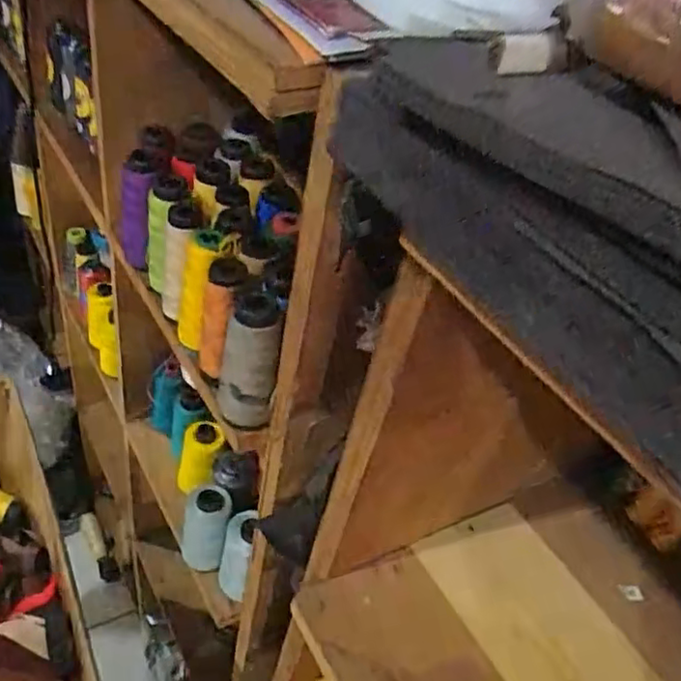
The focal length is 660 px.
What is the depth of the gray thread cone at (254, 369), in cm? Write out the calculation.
Edge pixels: (261, 291), (240, 428)
True size ~ 10.5 cm
Size in the image = sqrt((261 - 240)**2 + (428 - 291)**2) = 139 px
Distance = focal length * true size / size in the image = 660 * 10.5 / 139 = 49.9 cm
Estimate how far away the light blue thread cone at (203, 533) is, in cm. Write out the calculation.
Edge pixels: (215, 484), (193, 570)
True size ~ 10.2 cm
Size in the image = sqrt((215 - 193)**2 + (570 - 484)**2) = 89 px
Distance = focal length * true size / size in the image = 660 * 10.2 / 89 = 75.6 cm
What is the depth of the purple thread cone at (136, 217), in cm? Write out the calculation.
Edge pixels: (139, 149), (133, 269)
True size ~ 11.3 cm
Size in the image = sqrt((139 - 133)**2 + (269 - 149)**2) = 120 px
Distance = focal length * true size / size in the image = 660 * 11.3 / 120 = 62.2 cm
